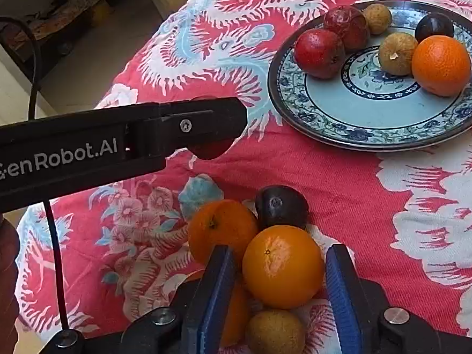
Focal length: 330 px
Comparing the yellowish fruit seen at <273, 332> and the dark red fruit seen at <318, 51>, the physically smaller object is the yellowish fruit.
the depth move for the brown round fruit seen at <398, 46> to reach the yellowish fruit seen at <273, 332>, relative to the camera, is closer
For the blue-patterned plate seen at <371, 109> to get to the yellowish fruit seen at <273, 332>, it must be dragged across the image to the left.
Along the camera's depth axis, the yellowish fruit seen at <273, 332> relative to the dark red fruit seen at <318, 51> is closer.
Compared with the yellowish fruit seen at <273, 332>, the blue-patterned plate seen at <371, 109> is, in distance from the camera, farther.
Vertical direction in the photo, the yellowish fruit seen at <273, 332> to the dark red fruit seen at <318, 51>: up.
the on-screen vertical direction for getting the blue-patterned plate seen at <371, 109> to the brown round fruit seen at <398, 46> is up
